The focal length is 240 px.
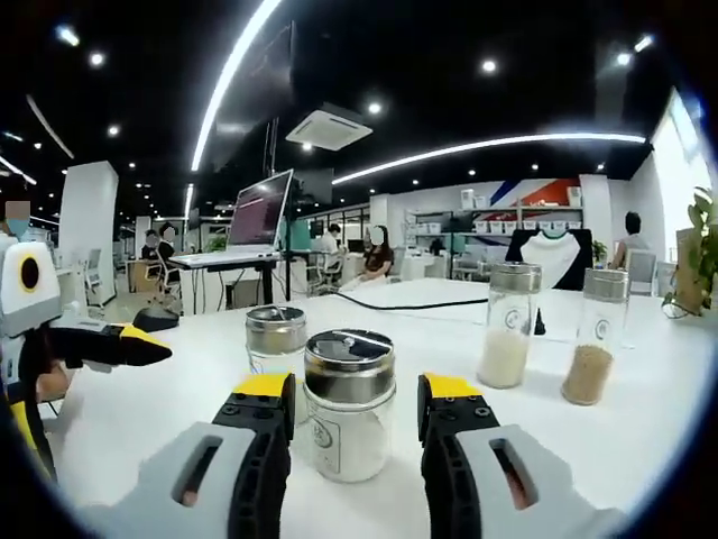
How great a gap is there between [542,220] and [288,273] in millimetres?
4505

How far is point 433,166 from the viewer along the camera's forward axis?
4759mm

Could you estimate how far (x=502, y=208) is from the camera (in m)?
4.10

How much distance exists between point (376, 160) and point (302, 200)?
3.24 metres

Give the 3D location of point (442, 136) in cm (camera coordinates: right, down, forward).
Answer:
(145.2, -226.2, 338.6)

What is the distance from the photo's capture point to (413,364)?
0.843 feet

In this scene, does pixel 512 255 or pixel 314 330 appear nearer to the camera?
pixel 314 330

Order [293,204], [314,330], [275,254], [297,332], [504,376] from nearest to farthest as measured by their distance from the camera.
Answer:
[297,332]
[504,376]
[314,330]
[275,254]
[293,204]

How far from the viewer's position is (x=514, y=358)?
0.575 feet

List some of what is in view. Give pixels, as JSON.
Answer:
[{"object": "white table", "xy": [628, 439]}]

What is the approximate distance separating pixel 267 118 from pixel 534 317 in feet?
2.30

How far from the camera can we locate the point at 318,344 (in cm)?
10.9

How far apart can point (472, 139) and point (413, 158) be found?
3.812 feet

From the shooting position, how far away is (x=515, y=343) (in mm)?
175

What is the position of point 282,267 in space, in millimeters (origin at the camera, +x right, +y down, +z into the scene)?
(-627, -13, 1915)

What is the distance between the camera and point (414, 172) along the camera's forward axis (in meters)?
5.09

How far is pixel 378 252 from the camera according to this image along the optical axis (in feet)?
8.74

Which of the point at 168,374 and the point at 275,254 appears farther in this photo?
the point at 275,254
